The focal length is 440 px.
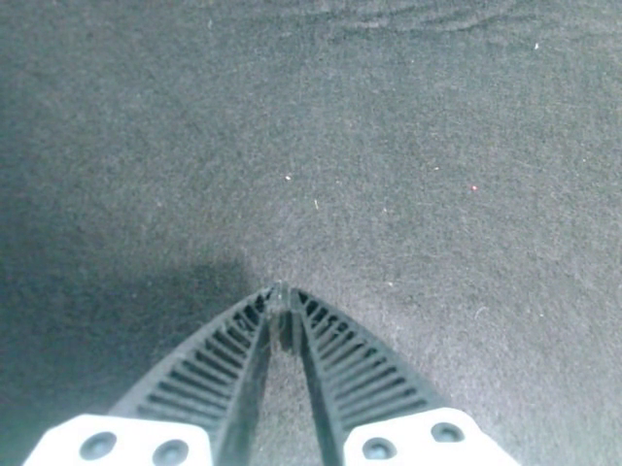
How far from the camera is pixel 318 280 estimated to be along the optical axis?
5.82 inches

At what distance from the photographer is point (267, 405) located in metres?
0.14

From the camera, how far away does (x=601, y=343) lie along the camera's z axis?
0.553 feet

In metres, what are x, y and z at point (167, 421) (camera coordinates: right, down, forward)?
(-0.028, 0.034, 0.080)

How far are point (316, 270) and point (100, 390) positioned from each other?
74 millimetres

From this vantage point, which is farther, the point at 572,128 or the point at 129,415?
the point at 572,128

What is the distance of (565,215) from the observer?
17.5 centimetres

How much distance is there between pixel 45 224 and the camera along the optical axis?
0.435ft

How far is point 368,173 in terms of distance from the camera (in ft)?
0.52

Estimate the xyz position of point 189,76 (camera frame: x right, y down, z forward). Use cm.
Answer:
(-4.5, -5.4, 15.0)

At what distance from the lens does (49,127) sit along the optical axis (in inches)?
5.40

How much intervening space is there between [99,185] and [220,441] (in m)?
0.10

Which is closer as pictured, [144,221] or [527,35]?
[144,221]

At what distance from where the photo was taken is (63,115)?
0.455ft

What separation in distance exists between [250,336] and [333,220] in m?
0.06

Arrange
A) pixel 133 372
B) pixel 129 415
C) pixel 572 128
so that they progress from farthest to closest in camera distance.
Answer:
pixel 572 128, pixel 133 372, pixel 129 415

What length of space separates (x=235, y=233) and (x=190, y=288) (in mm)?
23

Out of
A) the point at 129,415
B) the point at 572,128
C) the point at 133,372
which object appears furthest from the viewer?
the point at 572,128

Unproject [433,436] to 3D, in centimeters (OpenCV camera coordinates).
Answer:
(2.0, 3.6, 7.7)

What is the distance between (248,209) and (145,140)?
40 millimetres

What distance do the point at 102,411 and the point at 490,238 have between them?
0.466 feet

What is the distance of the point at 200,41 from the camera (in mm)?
153
